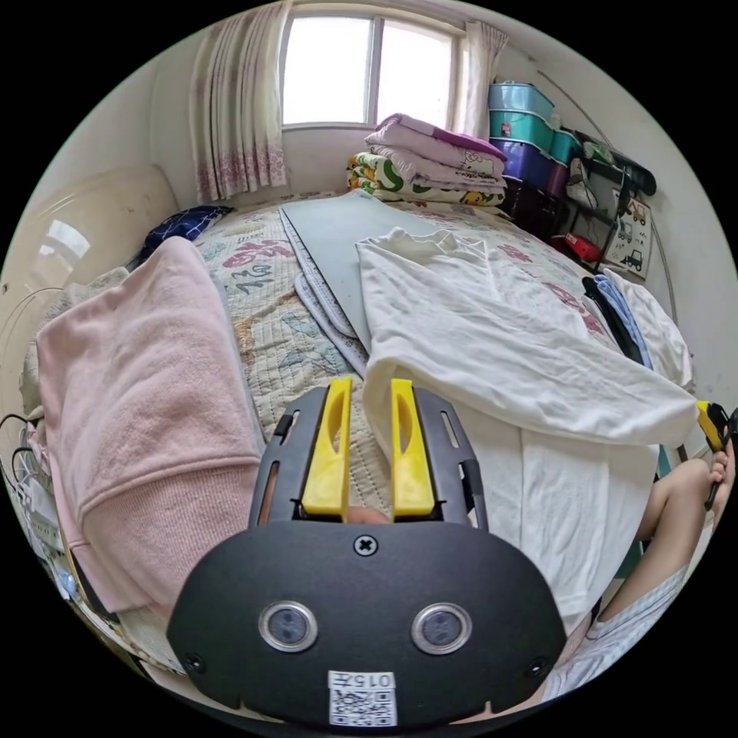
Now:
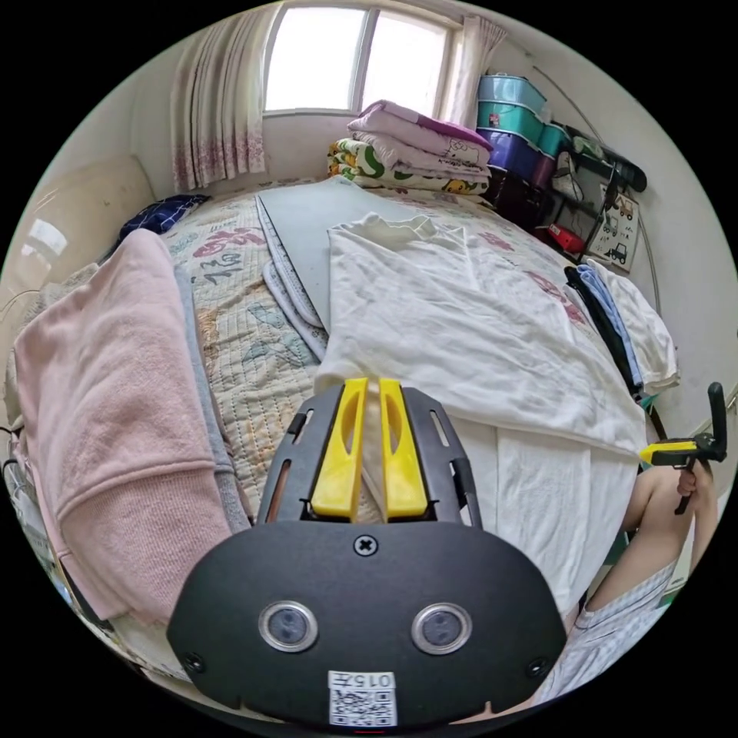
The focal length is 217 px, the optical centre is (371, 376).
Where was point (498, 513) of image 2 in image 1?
[523, 513]
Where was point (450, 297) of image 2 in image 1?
[478, 307]
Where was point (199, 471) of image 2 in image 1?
[248, 466]
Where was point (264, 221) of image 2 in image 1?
[290, 234]
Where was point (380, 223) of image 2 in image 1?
[405, 238]
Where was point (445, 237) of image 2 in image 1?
[467, 250]
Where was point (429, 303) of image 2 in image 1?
[457, 314]
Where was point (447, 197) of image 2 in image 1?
[465, 209]
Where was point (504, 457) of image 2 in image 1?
[529, 460]
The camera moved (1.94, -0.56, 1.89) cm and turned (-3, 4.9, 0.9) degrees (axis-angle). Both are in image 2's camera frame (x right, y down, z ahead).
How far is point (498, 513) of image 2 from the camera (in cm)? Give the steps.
Match in image 1: (523, 513)
Lens distortion: too large to triangulate
Estimated depth ≈ 17.5 cm
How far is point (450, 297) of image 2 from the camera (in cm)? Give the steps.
Match in image 1: (478, 307)
Lens distortion: too large to triangulate
Estimated depth ≈ 36.6 cm
